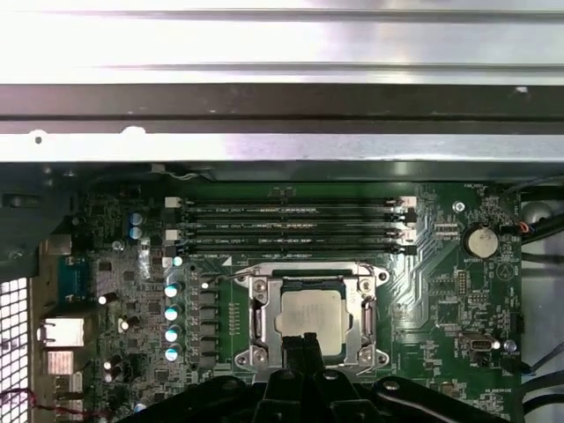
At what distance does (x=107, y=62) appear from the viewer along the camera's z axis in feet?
0.83

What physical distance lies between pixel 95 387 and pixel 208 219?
0.14 m

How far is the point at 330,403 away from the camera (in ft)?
0.32

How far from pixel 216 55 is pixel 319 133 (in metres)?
0.20

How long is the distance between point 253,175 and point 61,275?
0.451 feet

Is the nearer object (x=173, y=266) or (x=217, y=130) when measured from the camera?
(x=217, y=130)

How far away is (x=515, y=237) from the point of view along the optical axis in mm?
235

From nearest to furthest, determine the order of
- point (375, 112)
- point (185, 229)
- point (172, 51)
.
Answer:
point (375, 112)
point (185, 229)
point (172, 51)

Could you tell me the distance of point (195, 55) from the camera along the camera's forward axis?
25.4 cm

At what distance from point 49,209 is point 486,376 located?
28.5 centimetres

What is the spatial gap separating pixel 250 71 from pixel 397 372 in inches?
9.26

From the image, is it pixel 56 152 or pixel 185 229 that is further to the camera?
pixel 185 229

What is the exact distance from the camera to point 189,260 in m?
0.23

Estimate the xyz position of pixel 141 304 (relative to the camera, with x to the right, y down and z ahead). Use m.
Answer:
(-0.092, 0.059, 0.231)

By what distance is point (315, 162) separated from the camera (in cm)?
8.7

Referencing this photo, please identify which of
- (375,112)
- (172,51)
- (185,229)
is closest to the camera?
(375,112)

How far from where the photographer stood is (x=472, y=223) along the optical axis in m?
0.23

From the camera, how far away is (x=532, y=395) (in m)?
0.25

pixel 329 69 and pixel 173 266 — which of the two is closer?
pixel 173 266

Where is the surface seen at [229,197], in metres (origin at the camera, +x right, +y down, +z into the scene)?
(-0.033, -0.011, 0.231)

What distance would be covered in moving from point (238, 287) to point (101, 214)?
0.10 m

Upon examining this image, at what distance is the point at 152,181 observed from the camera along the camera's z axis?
0.735 ft

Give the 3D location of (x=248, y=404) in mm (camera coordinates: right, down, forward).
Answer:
(-9, 56, 104)
